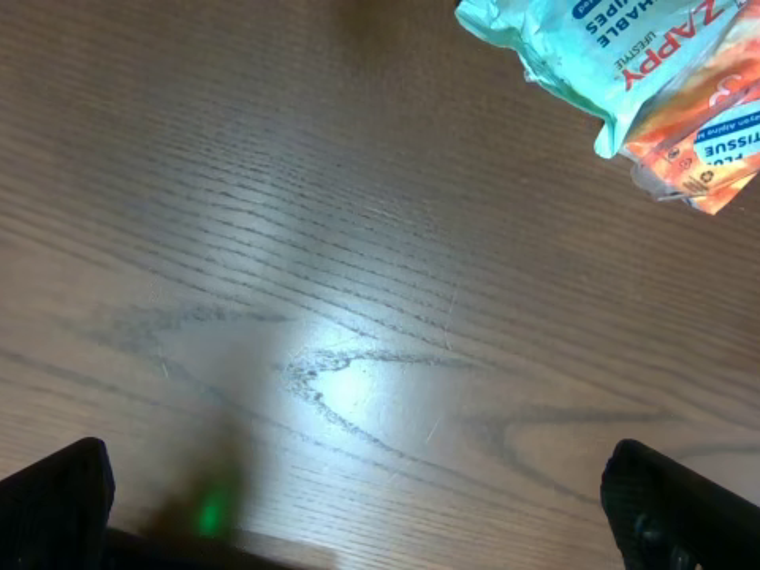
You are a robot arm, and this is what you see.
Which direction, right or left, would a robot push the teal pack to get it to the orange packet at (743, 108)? right
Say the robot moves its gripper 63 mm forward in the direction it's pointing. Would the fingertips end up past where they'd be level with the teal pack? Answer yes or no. No
